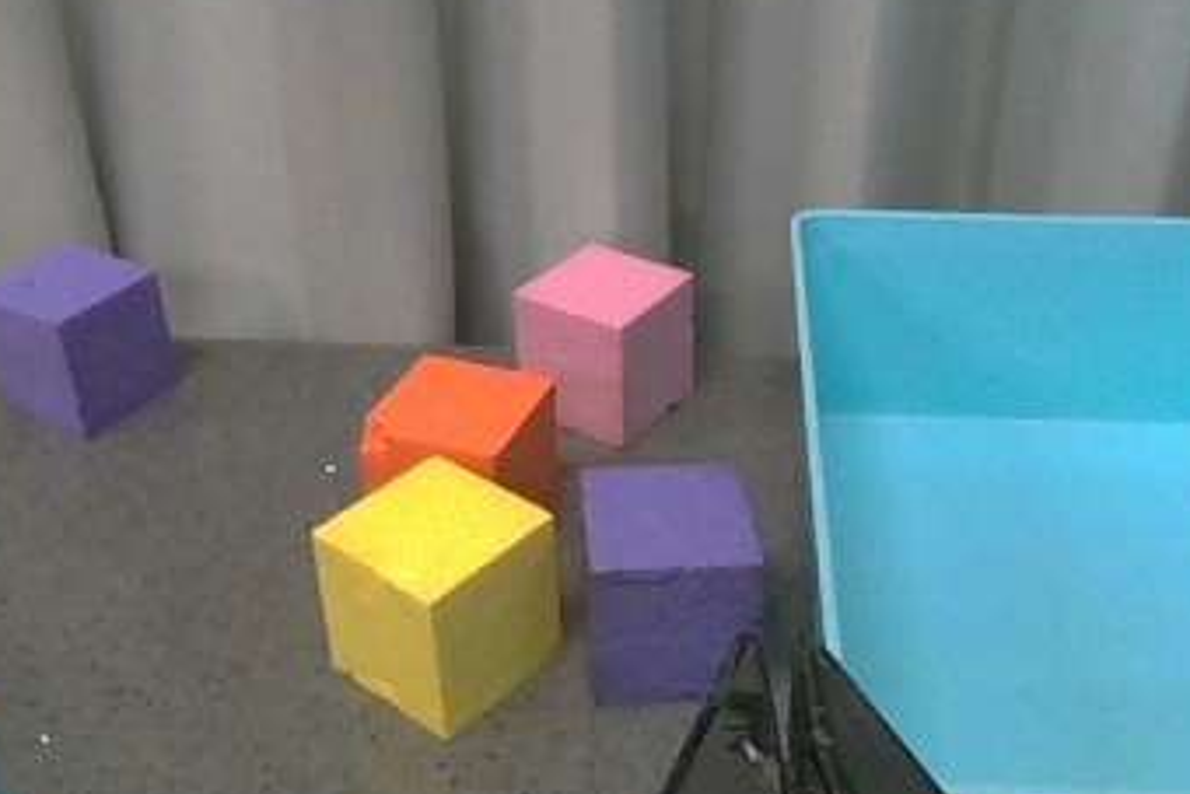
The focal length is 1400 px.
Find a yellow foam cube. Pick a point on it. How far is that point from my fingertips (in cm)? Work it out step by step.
Where the fingertips would meet: at (734, 672), depth ≈ 10.0 cm
Yellow foam cube: at (439, 571), depth ≈ 44.7 cm
Forward = object depth - fingertip depth = 44.7 - 10.0 = 34.7 cm
Right of the fingertips ≈ -6.7 cm
Down from the fingertips ≈ 4.6 cm
Total distance = sqrt(forward^2 + right^2 + down^2) = sqrt(34.7^2 + (-6.7)^2 + 4.6^2) = 35.6 cm
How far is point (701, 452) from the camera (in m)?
0.62
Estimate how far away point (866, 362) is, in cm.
63.4
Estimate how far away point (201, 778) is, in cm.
45.6
